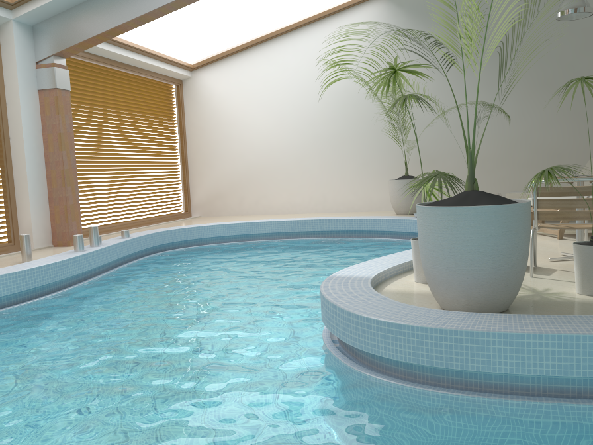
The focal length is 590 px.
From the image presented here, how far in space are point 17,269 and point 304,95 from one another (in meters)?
7.75

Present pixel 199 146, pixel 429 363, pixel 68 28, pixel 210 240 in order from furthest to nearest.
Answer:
pixel 199 146 > pixel 210 240 > pixel 68 28 > pixel 429 363

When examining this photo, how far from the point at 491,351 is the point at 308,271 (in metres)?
4.01

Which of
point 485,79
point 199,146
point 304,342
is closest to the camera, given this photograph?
point 304,342

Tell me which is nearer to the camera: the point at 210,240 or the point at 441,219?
the point at 441,219

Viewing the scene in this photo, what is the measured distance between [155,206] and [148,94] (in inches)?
90.3

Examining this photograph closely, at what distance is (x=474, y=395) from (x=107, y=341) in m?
2.59

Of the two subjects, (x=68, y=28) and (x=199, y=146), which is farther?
(x=199, y=146)

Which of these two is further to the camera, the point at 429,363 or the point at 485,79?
the point at 485,79

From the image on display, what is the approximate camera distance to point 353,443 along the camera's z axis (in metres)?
2.44

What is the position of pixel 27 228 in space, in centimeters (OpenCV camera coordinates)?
(-367, 9, 795)

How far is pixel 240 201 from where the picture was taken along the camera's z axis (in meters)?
12.8

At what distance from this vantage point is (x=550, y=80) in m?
10.9

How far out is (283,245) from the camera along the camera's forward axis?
9272 mm

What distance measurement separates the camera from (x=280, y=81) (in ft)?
40.3

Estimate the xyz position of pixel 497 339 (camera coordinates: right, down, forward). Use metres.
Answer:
(0.96, 0.56, 2.79)

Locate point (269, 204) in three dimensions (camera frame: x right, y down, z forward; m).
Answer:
(-0.58, -0.39, 12.62)

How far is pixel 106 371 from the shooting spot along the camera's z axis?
351 cm

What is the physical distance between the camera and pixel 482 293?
3318 mm

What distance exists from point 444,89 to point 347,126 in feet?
6.62

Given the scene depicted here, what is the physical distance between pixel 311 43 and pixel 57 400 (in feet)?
33.5

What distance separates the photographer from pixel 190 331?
4348 millimetres

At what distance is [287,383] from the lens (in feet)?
10.4
